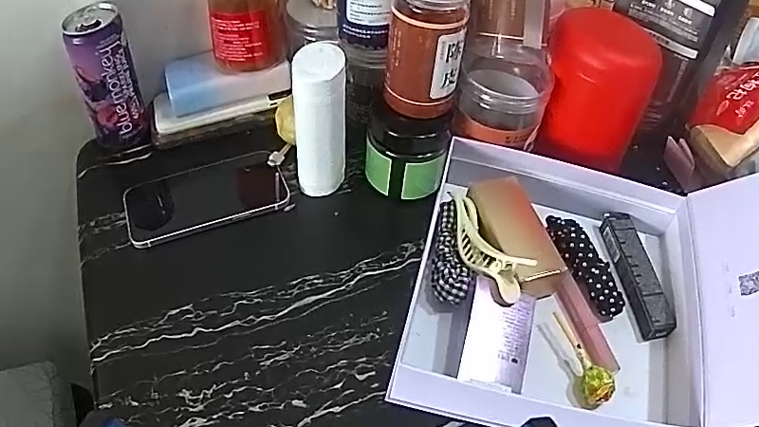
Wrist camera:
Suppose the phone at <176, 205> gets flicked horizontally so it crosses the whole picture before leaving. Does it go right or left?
Right.
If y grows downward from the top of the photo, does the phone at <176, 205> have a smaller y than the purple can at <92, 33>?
No.
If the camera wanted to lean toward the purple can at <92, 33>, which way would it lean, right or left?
Left.
